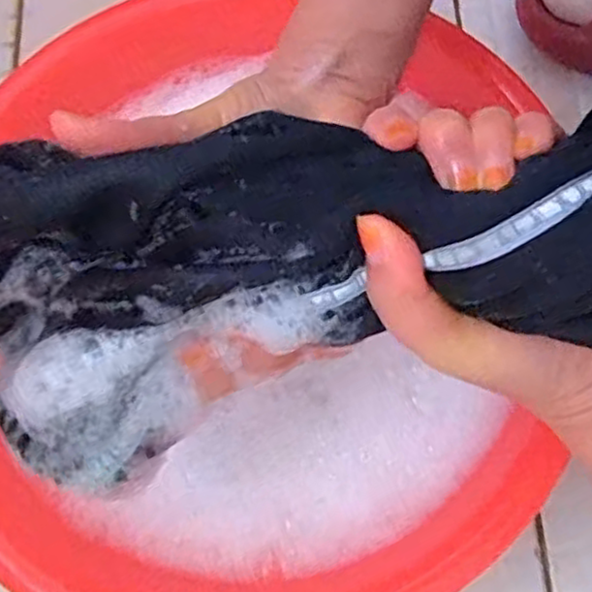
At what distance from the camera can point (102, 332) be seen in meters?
0.24

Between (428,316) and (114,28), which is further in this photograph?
(114,28)

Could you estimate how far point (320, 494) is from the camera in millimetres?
369

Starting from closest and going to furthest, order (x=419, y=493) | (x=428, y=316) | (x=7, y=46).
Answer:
(x=428, y=316) → (x=419, y=493) → (x=7, y=46)

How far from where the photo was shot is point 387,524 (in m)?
0.36

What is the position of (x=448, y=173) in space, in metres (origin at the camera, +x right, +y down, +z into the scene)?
(0.049, -0.039, 0.224)

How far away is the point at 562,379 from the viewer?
0.774 feet

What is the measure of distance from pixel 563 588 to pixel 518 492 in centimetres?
12.3

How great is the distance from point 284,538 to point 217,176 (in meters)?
0.20

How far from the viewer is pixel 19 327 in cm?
30.1

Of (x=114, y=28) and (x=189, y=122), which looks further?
(x=114, y=28)

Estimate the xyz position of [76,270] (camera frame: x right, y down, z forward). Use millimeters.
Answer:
(-76, -9, 260)

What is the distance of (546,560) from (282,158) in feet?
0.99

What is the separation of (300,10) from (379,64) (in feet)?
0.13

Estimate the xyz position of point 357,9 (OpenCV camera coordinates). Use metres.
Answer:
(0.025, -0.119, 0.289)

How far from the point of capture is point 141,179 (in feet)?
0.76

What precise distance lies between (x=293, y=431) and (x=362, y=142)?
7.40 inches

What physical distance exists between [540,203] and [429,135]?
1.84 inches

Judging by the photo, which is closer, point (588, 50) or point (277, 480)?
point (277, 480)

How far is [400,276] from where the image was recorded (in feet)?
0.71

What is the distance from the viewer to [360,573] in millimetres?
336

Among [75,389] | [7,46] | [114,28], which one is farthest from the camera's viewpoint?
[7,46]

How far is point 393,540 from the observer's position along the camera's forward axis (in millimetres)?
355
